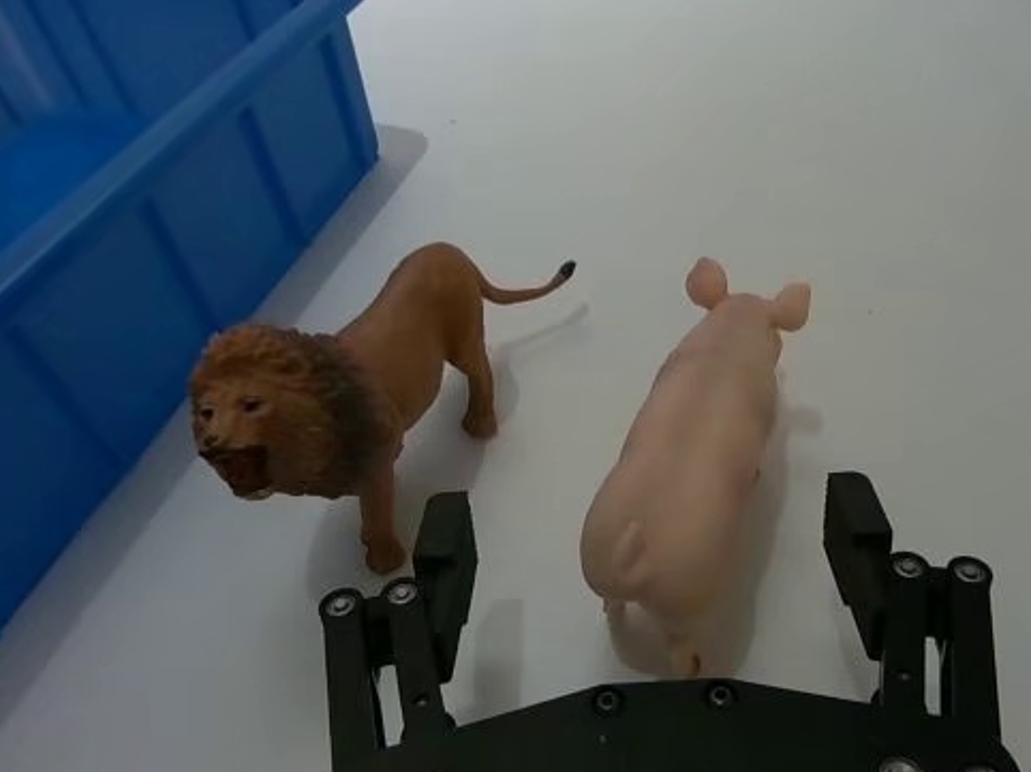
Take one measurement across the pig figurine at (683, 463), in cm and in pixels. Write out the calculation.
Physical size ≈ 3.0 cm
Opposite edges: (623, 447), (755, 482)
Apparent size = √((755 - 623)² + (482 - 447)²) = 137 px
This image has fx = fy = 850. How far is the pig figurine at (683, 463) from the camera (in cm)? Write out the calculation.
Depth = focal length × physical size / apparent size = 850 × 3.0 / 137 = 18.6 cm
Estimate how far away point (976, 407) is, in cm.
23.4
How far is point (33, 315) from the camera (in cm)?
18.5
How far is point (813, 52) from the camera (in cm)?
37.8
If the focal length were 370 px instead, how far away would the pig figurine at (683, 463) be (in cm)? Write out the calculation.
Depth = focal length × physical size / apparent size = 370 × 3.0 / 137 = 8.1 cm
